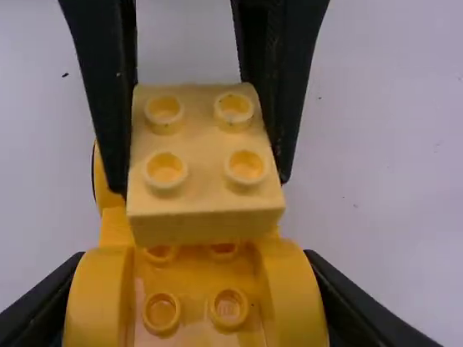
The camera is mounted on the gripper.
Q: Where is the yellow block @ 204,184 relative to my fingertips, in my own frame?
A: right: 0.1 centimeters, then up: 3.5 centimeters, then back: 1.0 centimeters
